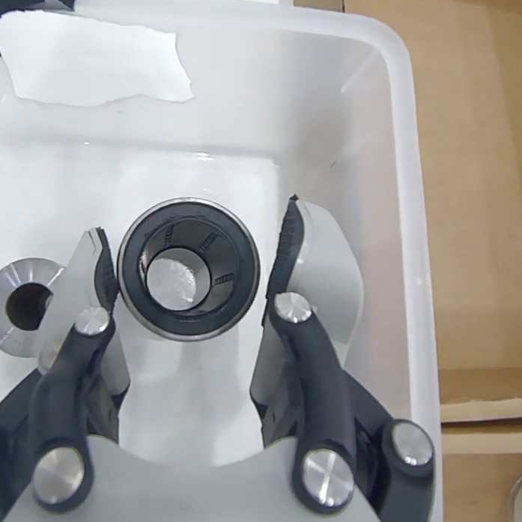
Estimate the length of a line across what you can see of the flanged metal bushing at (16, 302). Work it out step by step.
Real span: about 3.6 cm
Endpoints: (2, 350), (30, 257)
Span in the image = sqrt((30 - 2)^2 + (350 - 257)^2) = 97 px
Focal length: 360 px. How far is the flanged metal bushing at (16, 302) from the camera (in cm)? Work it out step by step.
Depth = focal length * real span / span in the image = 360 * 3.6 / 97 = 13.4 cm
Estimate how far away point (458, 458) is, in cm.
19.3
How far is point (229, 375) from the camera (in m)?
0.191
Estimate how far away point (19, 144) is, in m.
0.201
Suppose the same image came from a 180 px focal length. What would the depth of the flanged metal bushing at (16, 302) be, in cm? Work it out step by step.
Depth = focal length * real span / span in the image = 180 * 3.6 / 97 = 6.7 cm
